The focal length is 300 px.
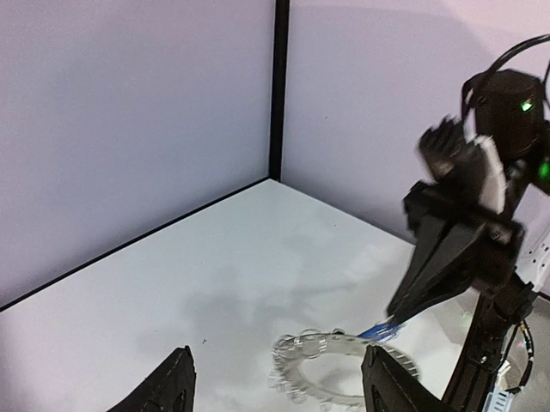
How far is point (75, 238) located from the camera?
568 mm

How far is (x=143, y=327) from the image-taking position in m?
0.460

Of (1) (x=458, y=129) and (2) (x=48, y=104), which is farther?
(2) (x=48, y=104)

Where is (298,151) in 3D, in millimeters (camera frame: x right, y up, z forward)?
(92, 173, 906)

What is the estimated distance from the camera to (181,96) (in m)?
0.636

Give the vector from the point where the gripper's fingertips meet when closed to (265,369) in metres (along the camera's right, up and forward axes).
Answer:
(-0.008, -0.198, 0.318)

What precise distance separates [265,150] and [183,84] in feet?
1.234

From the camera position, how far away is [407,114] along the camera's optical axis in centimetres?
62.1

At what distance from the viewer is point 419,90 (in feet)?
1.889

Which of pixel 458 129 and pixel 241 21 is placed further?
pixel 241 21

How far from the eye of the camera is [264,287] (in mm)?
560

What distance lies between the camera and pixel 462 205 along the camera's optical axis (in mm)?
182

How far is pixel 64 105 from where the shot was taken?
448 millimetres

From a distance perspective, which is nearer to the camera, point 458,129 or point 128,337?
point 458,129

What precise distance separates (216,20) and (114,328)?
699mm

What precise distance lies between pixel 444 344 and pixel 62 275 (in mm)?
819

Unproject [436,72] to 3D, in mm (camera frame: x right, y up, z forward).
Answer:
(367, 296, 530)

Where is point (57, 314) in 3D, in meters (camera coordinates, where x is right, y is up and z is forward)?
(-0.418, -0.212, 0.451)

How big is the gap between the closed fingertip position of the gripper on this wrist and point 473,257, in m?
0.170

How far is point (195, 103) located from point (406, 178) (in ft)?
1.822

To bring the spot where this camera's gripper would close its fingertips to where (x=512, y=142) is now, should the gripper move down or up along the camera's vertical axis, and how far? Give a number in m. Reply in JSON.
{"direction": "up", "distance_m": 0.105}

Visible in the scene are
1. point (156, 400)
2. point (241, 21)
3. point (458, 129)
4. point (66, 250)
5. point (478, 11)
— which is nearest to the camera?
point (156, 400)

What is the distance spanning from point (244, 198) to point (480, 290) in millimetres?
705

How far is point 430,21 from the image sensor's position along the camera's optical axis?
0.485 m

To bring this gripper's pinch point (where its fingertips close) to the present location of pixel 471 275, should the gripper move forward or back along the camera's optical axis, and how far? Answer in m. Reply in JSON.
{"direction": "forward", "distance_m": 0.092}

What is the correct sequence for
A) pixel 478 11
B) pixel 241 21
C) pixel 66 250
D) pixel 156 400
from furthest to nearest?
pixel 241 21 → pixel 66 250 → pixel 478 11 → pixel 156 400

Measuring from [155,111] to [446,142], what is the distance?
61.0 cm
